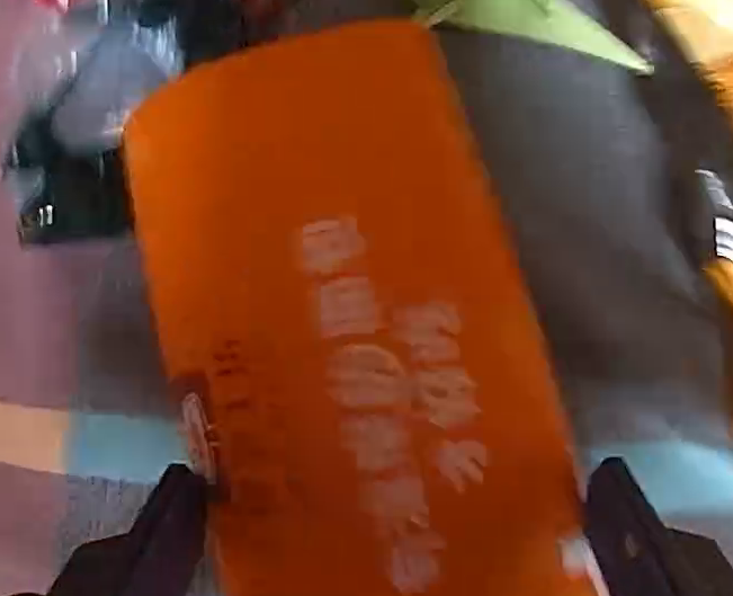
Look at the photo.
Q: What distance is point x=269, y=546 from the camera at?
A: 4.1 inches
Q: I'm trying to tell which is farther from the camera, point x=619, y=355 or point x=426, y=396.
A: point x=619, y=355
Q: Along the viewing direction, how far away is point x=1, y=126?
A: 7.5 inches
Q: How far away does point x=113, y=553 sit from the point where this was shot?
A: 3.4 inches
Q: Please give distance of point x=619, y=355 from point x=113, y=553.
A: 4.3 inches
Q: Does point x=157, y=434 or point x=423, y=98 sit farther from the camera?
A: point x=157, y=434
